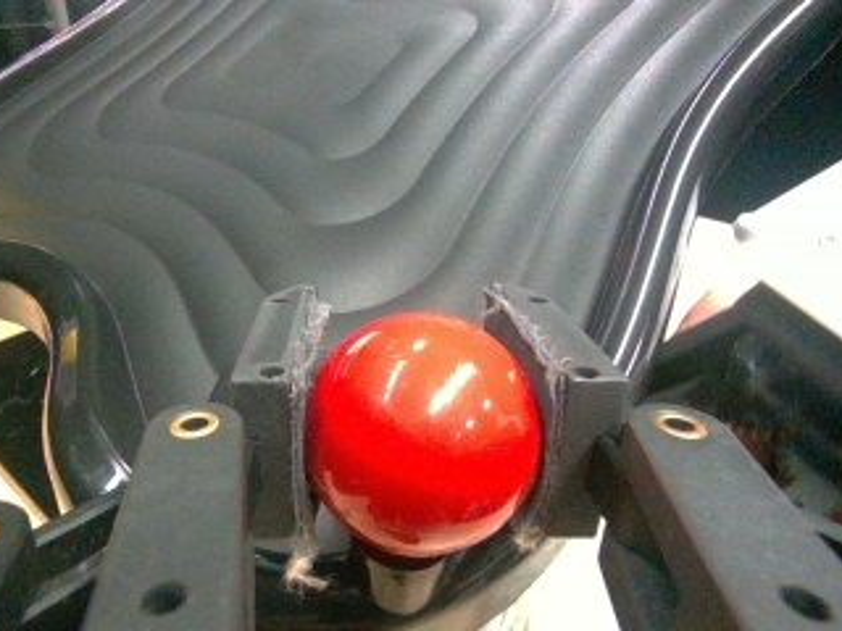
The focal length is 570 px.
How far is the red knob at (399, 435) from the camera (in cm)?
8.0
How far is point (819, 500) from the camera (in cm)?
14.8
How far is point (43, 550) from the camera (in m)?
0.062
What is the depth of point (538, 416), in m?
0.081
